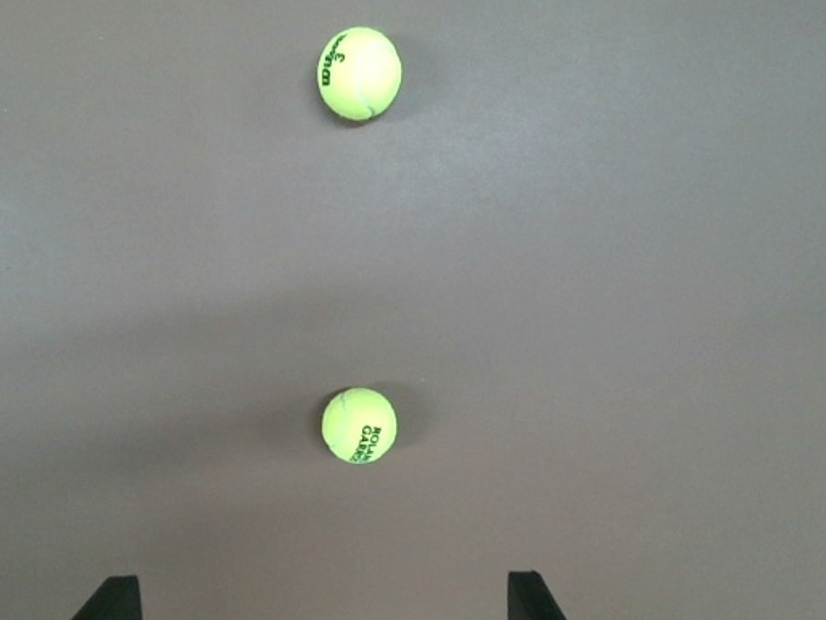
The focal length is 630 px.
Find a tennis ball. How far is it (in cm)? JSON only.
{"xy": [359, 65], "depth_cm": 47.9}
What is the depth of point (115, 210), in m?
0.560
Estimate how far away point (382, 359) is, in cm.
59.3
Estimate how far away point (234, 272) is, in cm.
57.4
